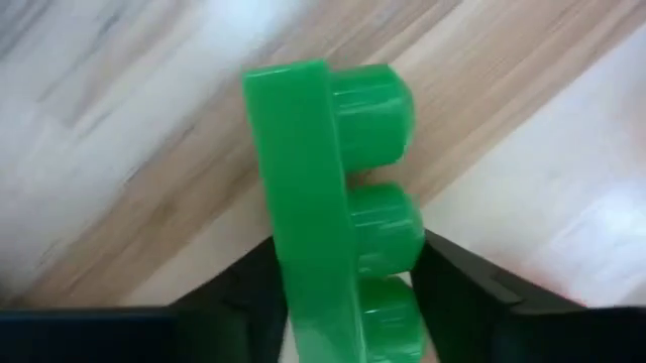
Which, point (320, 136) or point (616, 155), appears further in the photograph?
point (616, 155)

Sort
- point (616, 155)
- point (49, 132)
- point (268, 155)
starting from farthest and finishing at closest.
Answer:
point (616, 155) > point (49, 132) > point (268, 155)

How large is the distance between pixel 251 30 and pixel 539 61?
89 mm

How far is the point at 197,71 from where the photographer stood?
0.304ft

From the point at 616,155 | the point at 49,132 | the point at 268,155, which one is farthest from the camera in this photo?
the point at 616,155

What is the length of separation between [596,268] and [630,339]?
11.2 cm

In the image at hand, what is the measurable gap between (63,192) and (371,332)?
9.9 centimetres

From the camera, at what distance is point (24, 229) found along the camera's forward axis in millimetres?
99

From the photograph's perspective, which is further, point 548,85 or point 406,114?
point 548,85

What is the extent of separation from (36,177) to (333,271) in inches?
3.60

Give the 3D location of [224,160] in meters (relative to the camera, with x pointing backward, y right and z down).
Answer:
(-0.100, -0.031, -0.007)

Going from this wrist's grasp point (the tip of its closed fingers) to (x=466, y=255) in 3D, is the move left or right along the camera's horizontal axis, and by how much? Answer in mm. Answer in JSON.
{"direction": "right", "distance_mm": 26}

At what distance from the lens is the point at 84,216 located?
3.92 inches

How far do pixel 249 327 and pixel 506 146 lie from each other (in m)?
0.096

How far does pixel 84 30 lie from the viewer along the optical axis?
0.087m

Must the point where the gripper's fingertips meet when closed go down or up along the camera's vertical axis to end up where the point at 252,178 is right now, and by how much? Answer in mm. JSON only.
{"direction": "up", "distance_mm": 21}

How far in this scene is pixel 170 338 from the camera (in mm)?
36

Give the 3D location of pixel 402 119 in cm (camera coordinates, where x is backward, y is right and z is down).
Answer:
(-7.7, 1.8, -1.5)

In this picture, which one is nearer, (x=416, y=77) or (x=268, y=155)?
(x=268, y=155)

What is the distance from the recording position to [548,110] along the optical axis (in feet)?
0.349

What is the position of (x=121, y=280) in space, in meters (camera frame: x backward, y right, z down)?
(-0.106, -0.066, 0.031)

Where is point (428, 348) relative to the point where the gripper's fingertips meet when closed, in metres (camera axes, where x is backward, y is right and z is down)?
(-0.013, 0.029, 0.043)

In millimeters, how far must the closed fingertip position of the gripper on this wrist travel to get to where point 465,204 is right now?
40

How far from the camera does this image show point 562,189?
11.4 cm

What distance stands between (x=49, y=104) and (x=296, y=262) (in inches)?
3.25

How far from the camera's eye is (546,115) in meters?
0.107

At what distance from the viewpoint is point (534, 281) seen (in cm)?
12.3
